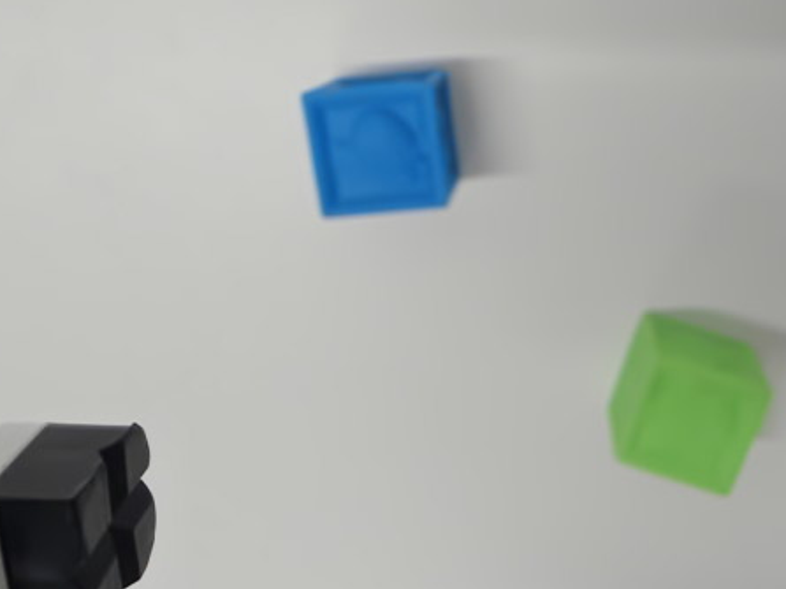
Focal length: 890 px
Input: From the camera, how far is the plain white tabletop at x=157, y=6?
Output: 40.7 cm
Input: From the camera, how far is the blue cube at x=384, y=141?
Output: 36.9 cm
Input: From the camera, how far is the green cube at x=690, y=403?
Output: 38.8 cm
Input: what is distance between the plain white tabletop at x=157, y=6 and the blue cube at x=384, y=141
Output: 13.2 cm
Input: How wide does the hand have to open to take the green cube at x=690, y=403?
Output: 7.1 cm
